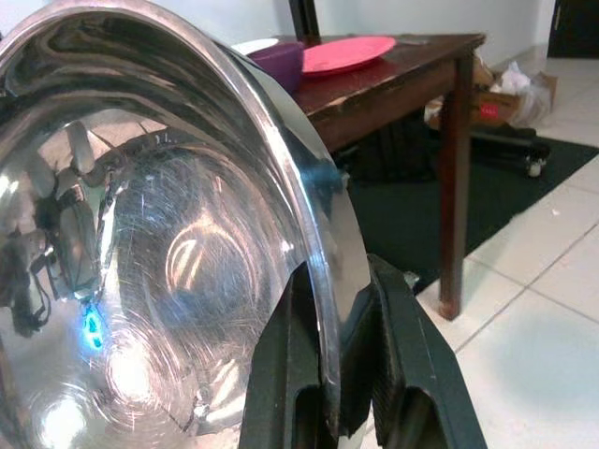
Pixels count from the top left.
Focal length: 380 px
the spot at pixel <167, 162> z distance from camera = 127 millimeters
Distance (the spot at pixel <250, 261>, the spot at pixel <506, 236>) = 1154 millimeters
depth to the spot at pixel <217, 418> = 122 millimeters
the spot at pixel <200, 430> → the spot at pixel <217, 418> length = 9 millimeters
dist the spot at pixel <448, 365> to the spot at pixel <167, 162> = 103 millimeters
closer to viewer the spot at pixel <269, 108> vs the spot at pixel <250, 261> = the spot at pixel <269, 108>
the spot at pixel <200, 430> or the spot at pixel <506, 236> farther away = the spot at pixel <506, 236>
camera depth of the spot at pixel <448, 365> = 69 millimeters
